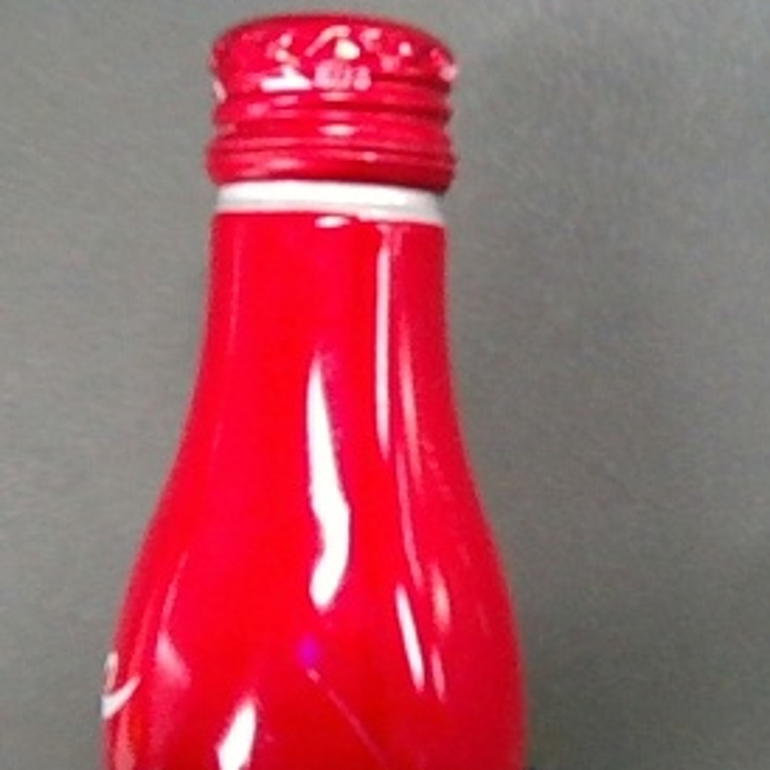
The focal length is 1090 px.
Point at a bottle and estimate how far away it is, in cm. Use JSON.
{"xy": [313, 675], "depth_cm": 10.5}
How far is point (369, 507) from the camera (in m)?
0.108
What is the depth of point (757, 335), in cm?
16.2
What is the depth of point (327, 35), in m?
0.106
